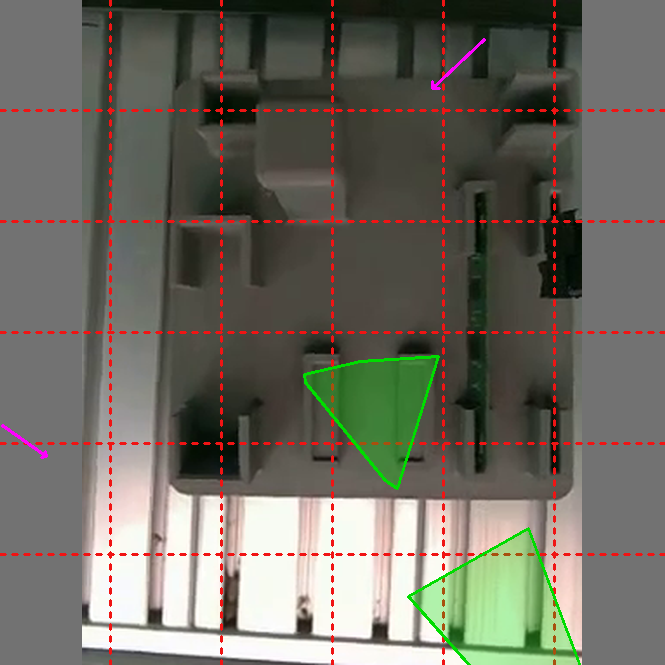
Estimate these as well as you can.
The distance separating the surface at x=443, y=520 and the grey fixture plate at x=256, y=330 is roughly fourteen centimetres.
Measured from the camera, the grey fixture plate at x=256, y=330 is thirty-six centimetres away.
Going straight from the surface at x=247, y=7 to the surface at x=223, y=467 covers twenty-three centimetres.
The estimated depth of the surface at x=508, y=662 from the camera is thirty-seven centimetres.
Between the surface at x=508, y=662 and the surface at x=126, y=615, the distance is twenty centimetres.
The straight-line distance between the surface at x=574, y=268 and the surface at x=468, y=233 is nineteen centimetres.
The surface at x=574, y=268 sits fifteen centimetres from the camera.
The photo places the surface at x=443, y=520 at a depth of thirty-seven centimetres.
